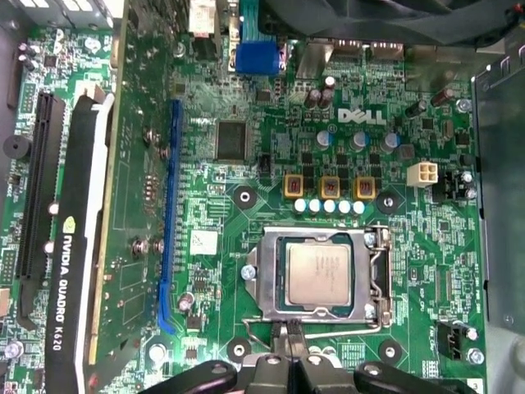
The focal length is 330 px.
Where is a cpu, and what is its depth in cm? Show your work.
Pixel: (318, 276)
Edge pixels: (285, 274), (349, 274)
Span in pixels = 349 - 285 = 64 px
True span ≈ 3.1 cm
Depth = focal length * true span / span in pixels = 330 * 3.1 / 64 = 16.0 cm
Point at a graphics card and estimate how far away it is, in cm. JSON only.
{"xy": [75, 246], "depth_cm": 9.1}
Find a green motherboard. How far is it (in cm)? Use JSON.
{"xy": [245, 171], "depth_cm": 16.8}
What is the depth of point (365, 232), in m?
0.17
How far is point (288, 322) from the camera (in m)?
0.15
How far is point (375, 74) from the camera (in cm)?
17.9
